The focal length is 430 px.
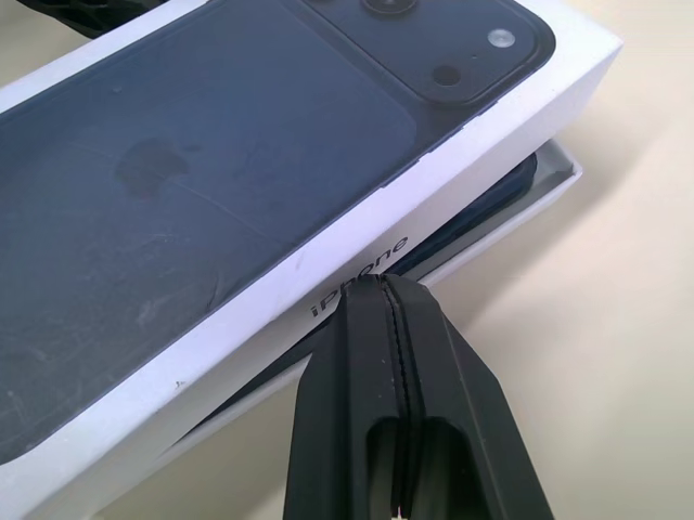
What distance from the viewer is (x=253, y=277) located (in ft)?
0.279

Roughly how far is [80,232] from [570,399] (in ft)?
0.440

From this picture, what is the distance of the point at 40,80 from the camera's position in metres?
0.108

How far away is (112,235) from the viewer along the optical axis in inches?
3.56

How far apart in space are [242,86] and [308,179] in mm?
32

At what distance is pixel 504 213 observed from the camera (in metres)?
0.135

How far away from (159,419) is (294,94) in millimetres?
77

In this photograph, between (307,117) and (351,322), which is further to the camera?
(307,117)

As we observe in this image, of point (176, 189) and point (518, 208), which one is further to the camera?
point (518, 208)

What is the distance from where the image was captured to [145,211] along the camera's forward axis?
0.302 ft

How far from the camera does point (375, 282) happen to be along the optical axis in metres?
0.084

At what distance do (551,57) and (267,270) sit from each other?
0.084 m

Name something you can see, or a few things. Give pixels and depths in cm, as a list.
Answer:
- lid (272, 207): 9.1 cm

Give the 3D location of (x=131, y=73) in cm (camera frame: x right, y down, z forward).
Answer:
(-5.3, -4.7, 10.7)

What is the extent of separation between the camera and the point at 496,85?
10.0cm

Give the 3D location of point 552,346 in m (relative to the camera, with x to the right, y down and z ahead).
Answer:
(0.064, 0.026, 0.128)

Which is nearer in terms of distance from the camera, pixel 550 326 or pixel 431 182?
pixel 431 182

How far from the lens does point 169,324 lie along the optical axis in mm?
82
